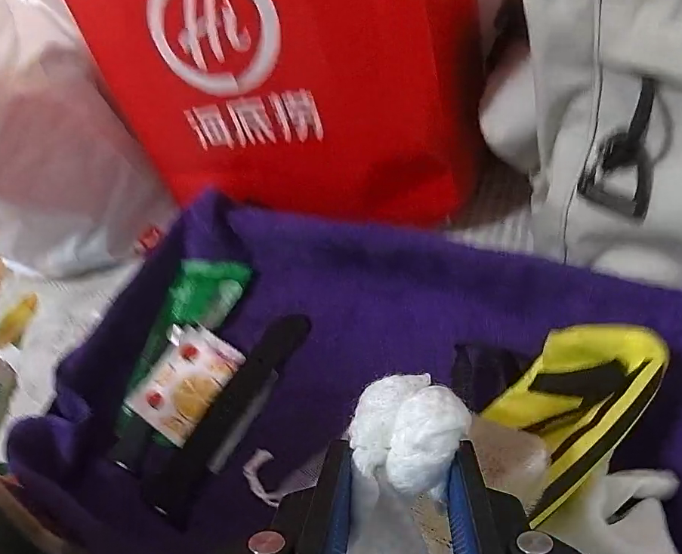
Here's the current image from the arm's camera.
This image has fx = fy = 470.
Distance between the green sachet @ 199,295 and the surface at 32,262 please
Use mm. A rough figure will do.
190 mm
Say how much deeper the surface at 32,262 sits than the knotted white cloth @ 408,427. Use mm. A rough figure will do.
237 mm
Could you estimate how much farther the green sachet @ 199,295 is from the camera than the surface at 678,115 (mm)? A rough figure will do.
144 mm
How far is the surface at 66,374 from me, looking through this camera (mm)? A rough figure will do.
243 mm
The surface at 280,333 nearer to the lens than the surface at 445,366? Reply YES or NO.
NO
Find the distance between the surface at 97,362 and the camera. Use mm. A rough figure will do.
256 mm
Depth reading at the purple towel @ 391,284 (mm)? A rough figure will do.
253 mm
